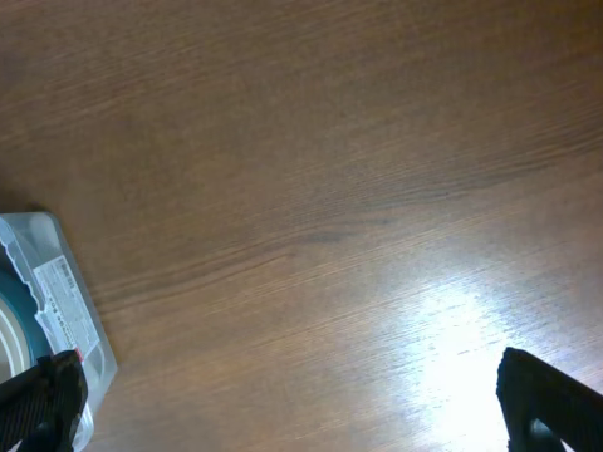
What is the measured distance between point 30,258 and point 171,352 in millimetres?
155

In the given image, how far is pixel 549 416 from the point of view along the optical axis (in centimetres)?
8.0

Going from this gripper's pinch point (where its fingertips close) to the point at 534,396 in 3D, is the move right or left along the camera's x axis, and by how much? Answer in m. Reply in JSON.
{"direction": "right", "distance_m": 0.052}

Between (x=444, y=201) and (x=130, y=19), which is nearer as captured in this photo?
(x=130, y=19)

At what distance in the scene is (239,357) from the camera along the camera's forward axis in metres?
0.39

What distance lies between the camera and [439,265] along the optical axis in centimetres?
40.0

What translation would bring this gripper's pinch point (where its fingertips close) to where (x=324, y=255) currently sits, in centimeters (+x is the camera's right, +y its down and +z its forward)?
(2.6, -0.7, 29.0)

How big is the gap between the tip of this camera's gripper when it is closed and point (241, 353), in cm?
30.9

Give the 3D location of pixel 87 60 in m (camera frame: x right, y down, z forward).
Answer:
(-0.185, -0.142, 0.339)

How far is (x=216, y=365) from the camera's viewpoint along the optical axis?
0.39 metres

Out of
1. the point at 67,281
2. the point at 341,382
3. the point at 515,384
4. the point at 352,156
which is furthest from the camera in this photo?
the point at 341,382

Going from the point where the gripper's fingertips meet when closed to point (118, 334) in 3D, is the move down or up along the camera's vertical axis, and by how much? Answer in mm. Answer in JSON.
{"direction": "down", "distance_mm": 66}

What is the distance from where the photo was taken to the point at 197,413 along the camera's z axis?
38.9cm

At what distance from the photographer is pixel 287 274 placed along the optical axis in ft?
1.25

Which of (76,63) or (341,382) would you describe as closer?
(76,63)

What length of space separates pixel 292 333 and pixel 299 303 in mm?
31

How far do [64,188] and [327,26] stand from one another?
0.27 metres

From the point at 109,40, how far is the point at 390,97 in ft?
0.82

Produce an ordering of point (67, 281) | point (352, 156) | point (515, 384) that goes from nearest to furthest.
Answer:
point (515, 384) → point (67, 281) → point (352, 156)

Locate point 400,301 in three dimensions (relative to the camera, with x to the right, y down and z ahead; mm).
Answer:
(95, 74, 400)

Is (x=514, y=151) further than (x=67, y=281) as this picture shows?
Yes

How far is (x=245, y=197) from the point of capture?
14.52 inches

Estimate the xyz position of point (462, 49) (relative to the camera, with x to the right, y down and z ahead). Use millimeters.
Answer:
(148, -162, 379)

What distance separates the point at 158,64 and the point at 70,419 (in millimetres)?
327

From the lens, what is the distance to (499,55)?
38.1 cm

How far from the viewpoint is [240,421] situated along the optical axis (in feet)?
1.30

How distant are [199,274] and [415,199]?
0.21m
